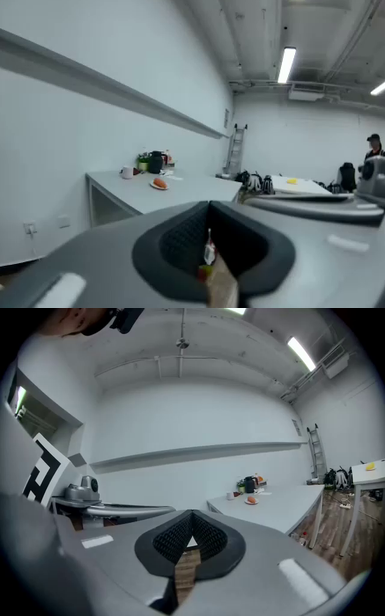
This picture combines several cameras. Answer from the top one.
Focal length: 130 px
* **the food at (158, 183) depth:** 95.1 cm.
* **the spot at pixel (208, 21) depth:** 155.0 cm.
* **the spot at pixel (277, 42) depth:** 162.7 cm.
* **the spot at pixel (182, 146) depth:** 207.1 cm.
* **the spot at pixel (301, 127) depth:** 314.5 cm.
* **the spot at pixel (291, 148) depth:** 329.7 cm.
